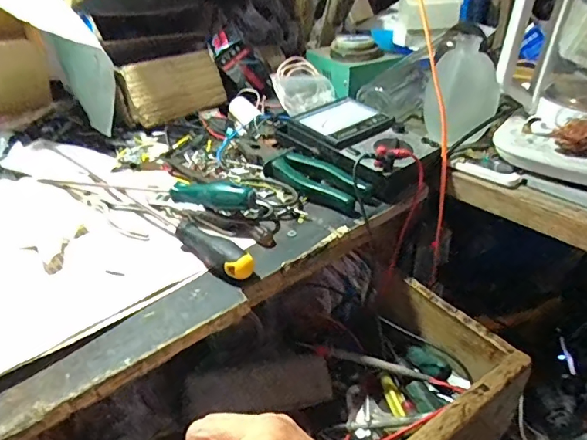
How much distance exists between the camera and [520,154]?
52.2 centimetres

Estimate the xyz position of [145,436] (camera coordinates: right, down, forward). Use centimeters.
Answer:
(-14.3, 21.0, 46.2)

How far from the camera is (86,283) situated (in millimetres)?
441

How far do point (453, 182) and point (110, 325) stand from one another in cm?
41.3

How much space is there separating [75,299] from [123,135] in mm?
321

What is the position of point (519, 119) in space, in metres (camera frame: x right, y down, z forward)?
(0.276, -0.123, 0.584)

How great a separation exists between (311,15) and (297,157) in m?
0.361

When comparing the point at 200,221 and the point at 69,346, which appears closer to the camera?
the point at 69,346

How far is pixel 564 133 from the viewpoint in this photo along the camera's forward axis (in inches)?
19.97

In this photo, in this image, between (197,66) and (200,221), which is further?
(197,66)

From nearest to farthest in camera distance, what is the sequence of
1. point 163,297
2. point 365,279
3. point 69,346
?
point 69,346, point 163,297, point 365,279

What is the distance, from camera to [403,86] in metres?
0.720

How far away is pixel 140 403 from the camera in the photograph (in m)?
0.469

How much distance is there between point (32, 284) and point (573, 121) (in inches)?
22.48

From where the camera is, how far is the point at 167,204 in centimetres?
53.3

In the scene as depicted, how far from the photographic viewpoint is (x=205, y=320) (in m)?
0.402

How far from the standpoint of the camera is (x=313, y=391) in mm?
504

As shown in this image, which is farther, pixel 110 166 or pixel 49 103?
pixel 49 103

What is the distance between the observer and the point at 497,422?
1.787 feet

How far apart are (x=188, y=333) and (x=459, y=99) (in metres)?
0.430

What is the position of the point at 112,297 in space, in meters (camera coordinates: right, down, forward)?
(-0.161, 0.069, 0.423)

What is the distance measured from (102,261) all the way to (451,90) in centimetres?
44.5

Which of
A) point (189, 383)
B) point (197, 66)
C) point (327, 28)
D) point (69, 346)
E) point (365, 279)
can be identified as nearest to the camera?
point (69, 346)
